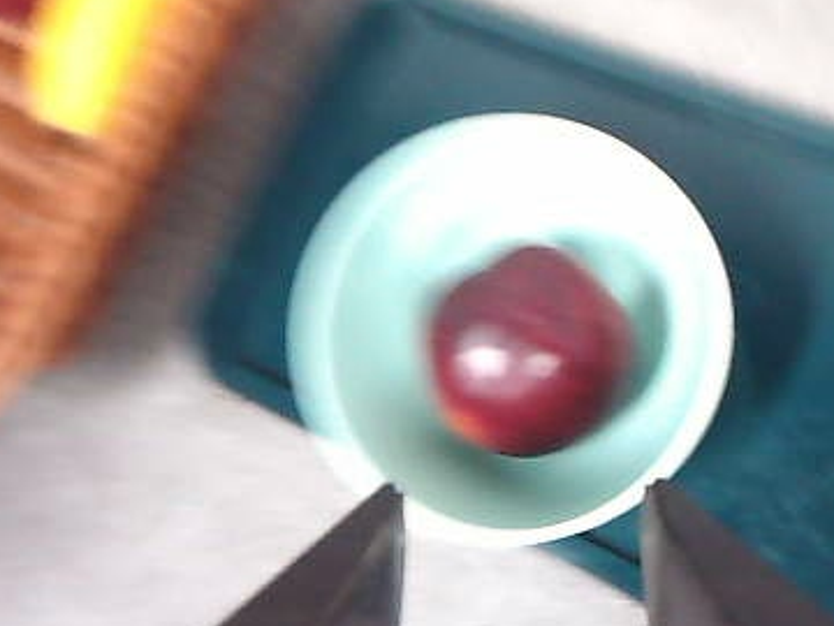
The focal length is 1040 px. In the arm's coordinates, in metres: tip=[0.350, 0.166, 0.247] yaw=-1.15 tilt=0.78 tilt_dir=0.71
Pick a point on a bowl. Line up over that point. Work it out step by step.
Bowl: pixel (367, 253)
Where the gripper would land: (708, 615)
Error right in the picture ≈ -0.091 m
Error up in the picture ≈ 0.101 m
Picture right, in the arm's axes = (cos(yaw), sin(yaw)) = (cos(-1.15), sin(-1.15)) = (0.408, -0.913)
Picture up, in the arm's axes = (-sin(yaw), cos(yaw)) = (0.913, 0.408)
Move = error right * picture right + error up * picture up = -0.091 * (0.408, -0.913) + 0.101 * (0.913, 0.408) = (0.055, 0.124) m
Goal = tip + move = (0.350, 0.166) + (0.055, 0.124) = (0.405, 0.290) m
Length of the move = sqrt(0.055^2 + 0.124^2) = 0.136 m
Lined up to begin with (within 0.02 m)? 0.136 >= 0.02, so no
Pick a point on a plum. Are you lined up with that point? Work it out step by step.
Plum: pixel (529, 351)
Where the gripper would land: (708, 615)
Error right in the picture ≈ -0.038 m
Error up in the picture ≈ 0.064 m
Picture right, in the arm's axes = (cos(yaw), sin(yaw)) = (cos(-1.15), sin(-1.15)) = (0.408, -0.913)
Picture up, in the arm's axes = (-sin(yaw), cos(yaw)) = (0.913, 0.408)
Move = error right * picture right + error up * picture up = -0.038 * (0.408, -0.913) + 0.064 * (0.913, 0.408) = (0.043, 0.061) m
Goal = tip + move = (0.350, 0.166) + (0.043, 0.061) = (0.393, 0.227) m
Length of the move = sqrt(0.043^2 + 0.061^2) = 0.075 m
Lined up (within 0.02 m)? 0.075 >= 0.02, so no
